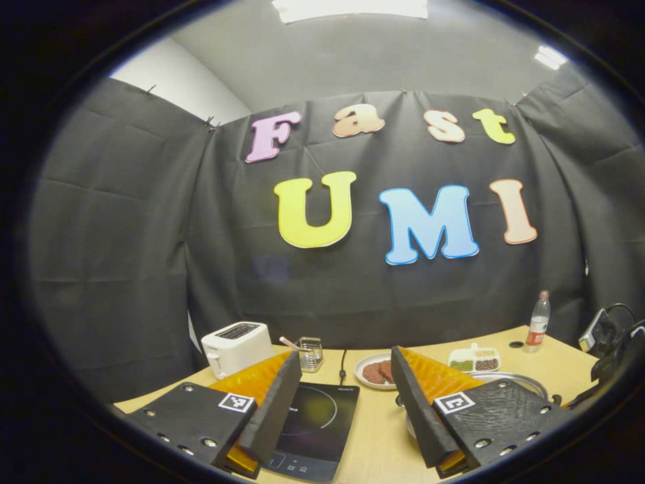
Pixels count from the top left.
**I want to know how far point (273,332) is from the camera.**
around 866 mm

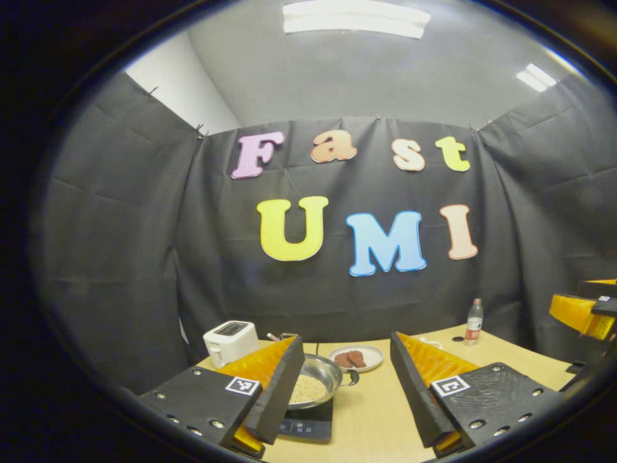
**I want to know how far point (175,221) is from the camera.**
around 1028 mm

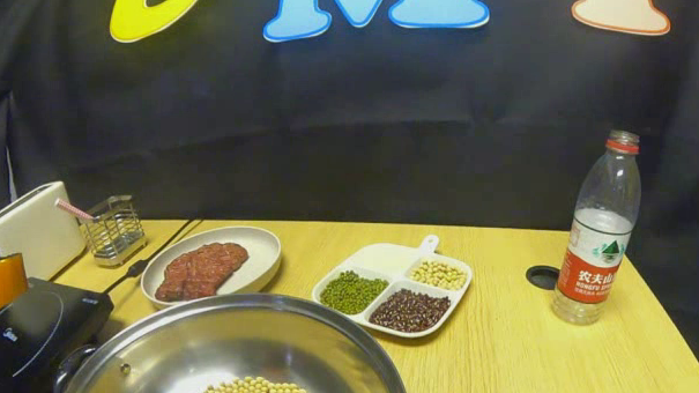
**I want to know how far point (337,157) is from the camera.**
around 628 mm

